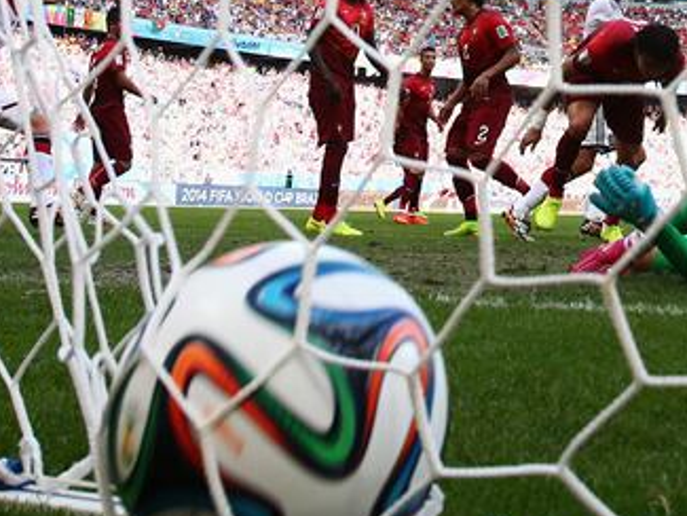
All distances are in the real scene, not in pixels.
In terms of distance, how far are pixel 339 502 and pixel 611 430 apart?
1045mm

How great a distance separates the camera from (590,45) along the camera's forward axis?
6.94m

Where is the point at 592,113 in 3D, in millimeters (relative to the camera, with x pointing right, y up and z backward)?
(1616, 937, -7369)

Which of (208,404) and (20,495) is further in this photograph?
(20,495)

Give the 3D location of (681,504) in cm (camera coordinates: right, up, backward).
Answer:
(55, -40, -189)

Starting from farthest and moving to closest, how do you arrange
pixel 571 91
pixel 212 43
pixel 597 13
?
pixel 597 13
pixel 212 43
pixel 571 91

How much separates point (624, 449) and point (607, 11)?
588 centimetres

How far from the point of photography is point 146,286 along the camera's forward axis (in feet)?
7.15

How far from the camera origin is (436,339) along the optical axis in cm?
163

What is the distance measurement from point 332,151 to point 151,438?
19.6 feet

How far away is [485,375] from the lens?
9.68ft

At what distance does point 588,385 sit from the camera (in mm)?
2769

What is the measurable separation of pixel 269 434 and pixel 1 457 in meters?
0.99

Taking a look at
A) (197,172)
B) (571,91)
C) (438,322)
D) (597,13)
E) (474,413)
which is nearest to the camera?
(571,91)

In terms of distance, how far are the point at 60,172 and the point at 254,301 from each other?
0.75 meters

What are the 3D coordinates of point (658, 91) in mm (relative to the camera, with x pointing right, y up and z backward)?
(423, 223, -1523)

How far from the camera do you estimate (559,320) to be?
3843 mm

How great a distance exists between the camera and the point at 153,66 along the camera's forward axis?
87.3ft

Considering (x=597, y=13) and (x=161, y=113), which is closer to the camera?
(x=161, y=113)

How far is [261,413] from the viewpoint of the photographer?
148 centimetres

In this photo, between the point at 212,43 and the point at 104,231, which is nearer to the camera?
the point at 212,43

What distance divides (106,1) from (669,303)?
2514 cm

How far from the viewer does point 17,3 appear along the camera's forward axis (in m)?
2.51
